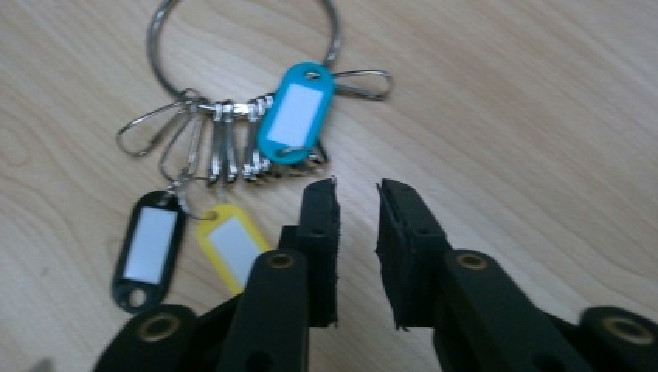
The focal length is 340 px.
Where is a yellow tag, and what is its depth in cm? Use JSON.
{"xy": [232, 242], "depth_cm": 13.8}
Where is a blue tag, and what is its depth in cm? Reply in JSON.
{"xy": [297, 113], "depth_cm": 14.0}
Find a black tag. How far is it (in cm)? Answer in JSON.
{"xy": [149, 250], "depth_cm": 13.4}
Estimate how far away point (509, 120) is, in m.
0.153
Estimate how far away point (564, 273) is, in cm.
13.8
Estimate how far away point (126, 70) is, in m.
0.161
